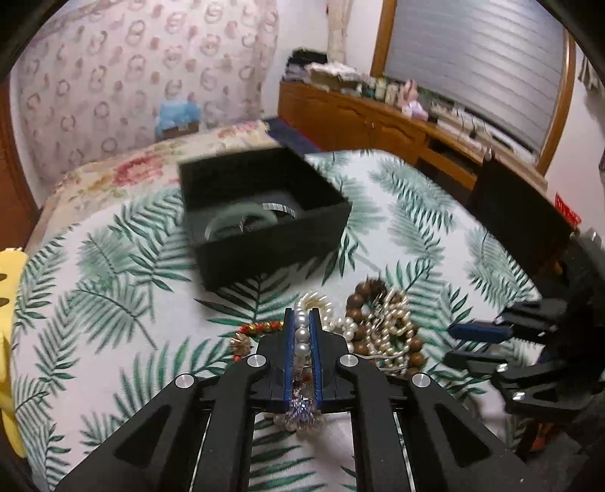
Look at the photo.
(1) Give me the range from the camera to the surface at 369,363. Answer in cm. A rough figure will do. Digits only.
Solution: 8
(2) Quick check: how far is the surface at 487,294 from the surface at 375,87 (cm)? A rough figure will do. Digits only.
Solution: 184
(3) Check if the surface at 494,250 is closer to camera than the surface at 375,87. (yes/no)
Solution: yes
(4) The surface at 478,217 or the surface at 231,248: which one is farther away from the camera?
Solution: surface at 478,217
